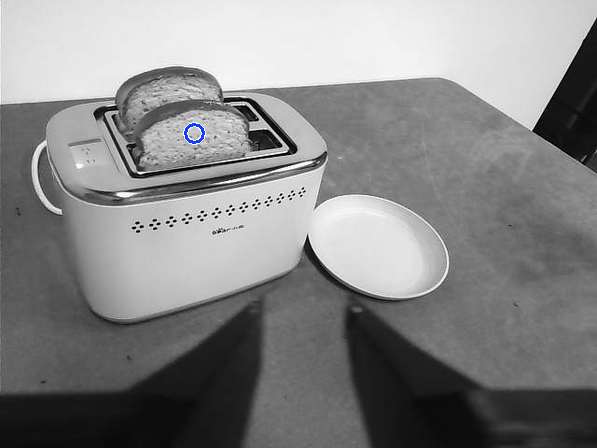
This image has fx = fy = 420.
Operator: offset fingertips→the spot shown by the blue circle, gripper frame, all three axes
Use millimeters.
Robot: 96 to the left; 17 up; 262 forward
